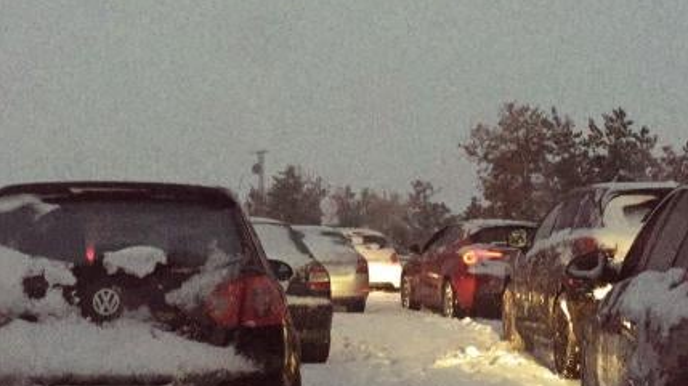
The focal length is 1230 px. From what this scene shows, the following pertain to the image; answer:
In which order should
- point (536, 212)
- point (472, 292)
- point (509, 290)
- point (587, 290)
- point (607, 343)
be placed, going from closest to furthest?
1. point (607, 343)
2. point (587, 290)
3. point (509, 290)
4. point (472, 292)
5. point (536, 212)

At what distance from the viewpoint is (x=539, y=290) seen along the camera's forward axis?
37.2 feet

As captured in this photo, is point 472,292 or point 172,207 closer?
point 172,207

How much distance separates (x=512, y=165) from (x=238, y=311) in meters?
59.7

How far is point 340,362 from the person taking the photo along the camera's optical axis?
1235cm

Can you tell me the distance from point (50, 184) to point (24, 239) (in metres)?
0.34

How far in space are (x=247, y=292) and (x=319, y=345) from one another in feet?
21.2

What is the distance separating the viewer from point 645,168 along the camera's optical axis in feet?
238

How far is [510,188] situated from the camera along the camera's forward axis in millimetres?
63961

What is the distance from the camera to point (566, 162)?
202 feet

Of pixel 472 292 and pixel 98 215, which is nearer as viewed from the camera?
pixel 98 215

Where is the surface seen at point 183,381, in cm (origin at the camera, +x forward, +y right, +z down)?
(554, -73, 86)

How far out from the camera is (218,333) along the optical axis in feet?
18.7

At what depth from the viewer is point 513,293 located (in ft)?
41.7

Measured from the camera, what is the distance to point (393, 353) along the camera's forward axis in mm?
13259

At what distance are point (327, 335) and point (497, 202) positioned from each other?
170ft

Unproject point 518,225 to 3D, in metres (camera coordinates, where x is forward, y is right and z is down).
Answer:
(18.20, 2.55, 0.47)

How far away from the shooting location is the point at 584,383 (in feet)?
23.7

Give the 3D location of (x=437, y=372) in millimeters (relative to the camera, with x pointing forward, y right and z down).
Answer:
(11353, 852, 1649)

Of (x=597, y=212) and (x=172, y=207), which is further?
(x=597, y=212)

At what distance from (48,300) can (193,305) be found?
0.66 metres

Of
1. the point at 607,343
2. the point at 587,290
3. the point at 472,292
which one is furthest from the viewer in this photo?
the point at 472,292

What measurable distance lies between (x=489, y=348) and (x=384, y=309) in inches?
345
